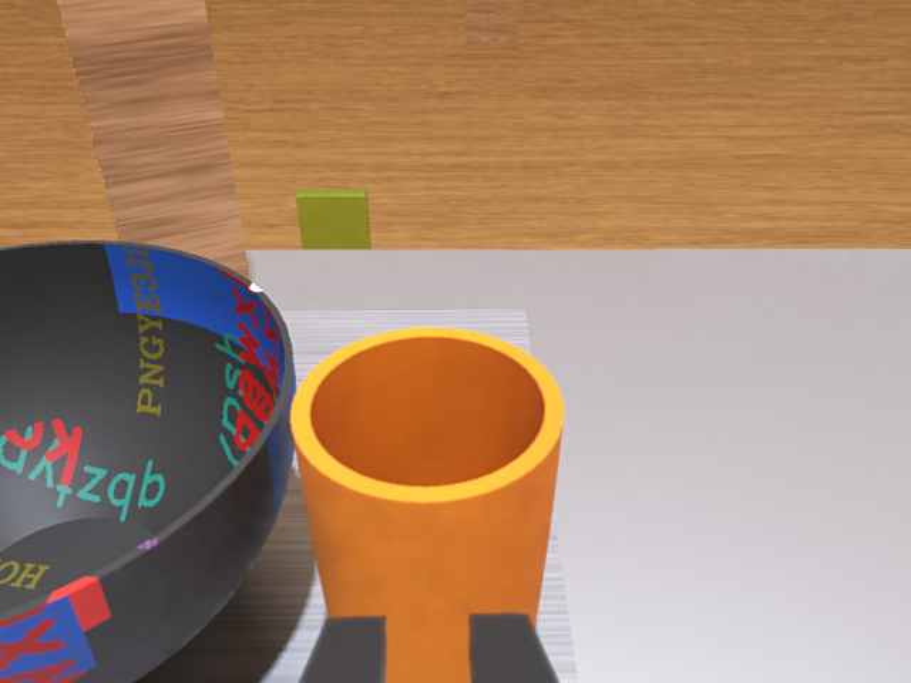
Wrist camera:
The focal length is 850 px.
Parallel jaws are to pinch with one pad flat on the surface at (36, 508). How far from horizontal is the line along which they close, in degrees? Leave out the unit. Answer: 54
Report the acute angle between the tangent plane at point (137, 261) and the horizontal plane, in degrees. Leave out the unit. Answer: 89
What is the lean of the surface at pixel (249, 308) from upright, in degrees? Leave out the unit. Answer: 2
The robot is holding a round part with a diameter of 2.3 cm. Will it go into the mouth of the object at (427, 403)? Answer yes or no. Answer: yes
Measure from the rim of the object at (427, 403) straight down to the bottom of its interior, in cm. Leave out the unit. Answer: 7.2
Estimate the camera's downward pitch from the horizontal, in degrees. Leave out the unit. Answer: 35
